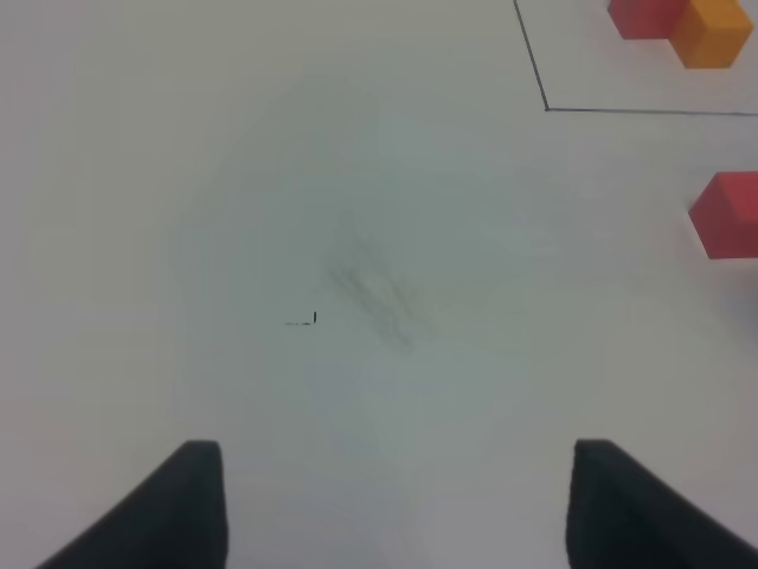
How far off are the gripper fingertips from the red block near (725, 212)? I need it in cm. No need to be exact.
Approximately 41 cm

